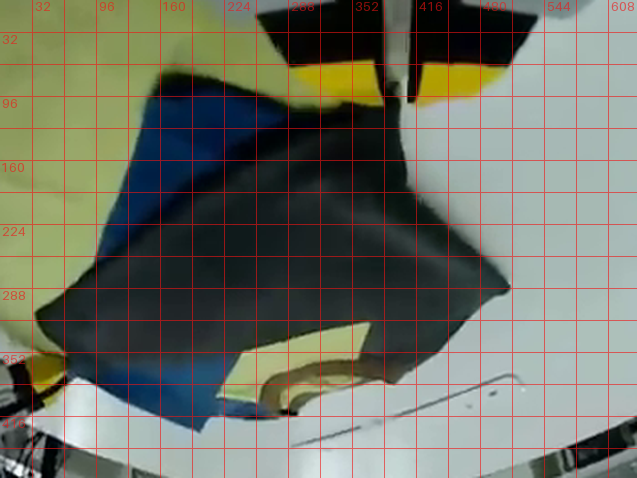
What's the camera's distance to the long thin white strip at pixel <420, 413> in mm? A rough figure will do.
369 mm.

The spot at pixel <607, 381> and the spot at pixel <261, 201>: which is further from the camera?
The spot at pixel <607, 381>.

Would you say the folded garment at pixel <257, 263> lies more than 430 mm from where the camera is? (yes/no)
No.

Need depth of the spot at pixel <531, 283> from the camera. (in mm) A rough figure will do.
216 mm.

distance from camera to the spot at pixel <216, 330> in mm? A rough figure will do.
236 mm.

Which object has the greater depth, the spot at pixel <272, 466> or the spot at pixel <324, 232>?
The spot at pixel <272, 466>.

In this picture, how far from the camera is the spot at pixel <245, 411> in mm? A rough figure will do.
338 mm.

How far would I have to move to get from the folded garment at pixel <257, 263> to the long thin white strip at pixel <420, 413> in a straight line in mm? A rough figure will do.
284 mm.

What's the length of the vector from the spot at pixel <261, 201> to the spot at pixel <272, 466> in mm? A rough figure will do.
537 mm.

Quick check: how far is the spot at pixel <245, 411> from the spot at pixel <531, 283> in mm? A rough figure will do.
278 mm.

